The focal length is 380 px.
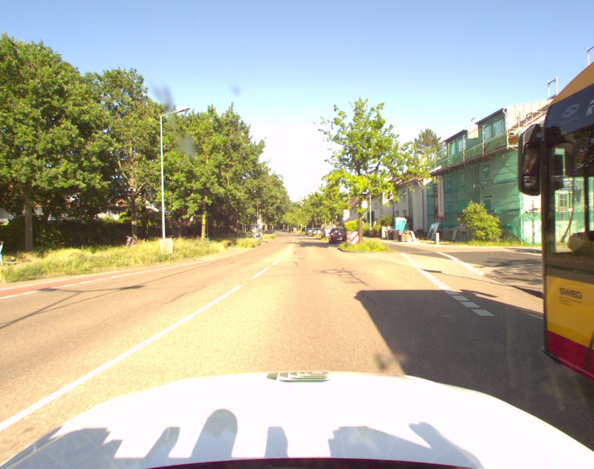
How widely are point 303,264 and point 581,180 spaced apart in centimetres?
1297

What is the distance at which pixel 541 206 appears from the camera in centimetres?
378

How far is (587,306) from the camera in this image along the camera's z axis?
10.6 ft

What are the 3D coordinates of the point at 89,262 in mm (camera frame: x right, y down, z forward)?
(-9385, 1237, 17020)

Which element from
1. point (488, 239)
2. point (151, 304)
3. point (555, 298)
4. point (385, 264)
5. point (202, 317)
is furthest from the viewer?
point (488, 239)

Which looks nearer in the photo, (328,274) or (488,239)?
(328,274)

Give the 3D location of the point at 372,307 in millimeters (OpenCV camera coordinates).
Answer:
(1452, 1392, 7391)

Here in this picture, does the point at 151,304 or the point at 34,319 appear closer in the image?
the point at 34,319

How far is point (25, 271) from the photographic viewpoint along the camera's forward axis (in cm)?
1458

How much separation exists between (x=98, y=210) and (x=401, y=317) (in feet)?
91.7

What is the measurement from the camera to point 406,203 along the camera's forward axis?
170 feet

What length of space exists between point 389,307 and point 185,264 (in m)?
13.5

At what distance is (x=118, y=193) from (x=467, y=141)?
3031 cm

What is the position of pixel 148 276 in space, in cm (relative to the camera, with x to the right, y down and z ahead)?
(-537, 149, 1361)

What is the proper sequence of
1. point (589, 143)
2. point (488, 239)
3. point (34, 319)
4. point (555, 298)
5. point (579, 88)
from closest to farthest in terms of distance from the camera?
point (589, 143) → point (579, 88) → point (555, 298) → point (34, 319) → point (488, 239)

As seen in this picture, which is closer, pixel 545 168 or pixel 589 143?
pixel 589 143

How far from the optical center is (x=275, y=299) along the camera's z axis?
27.1 ft

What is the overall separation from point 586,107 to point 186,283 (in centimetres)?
1020

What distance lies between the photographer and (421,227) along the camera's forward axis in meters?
46.4

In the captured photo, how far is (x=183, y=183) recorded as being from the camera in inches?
988

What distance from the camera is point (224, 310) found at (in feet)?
23.7

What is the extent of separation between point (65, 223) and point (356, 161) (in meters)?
23.3

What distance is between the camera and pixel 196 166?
26221mm
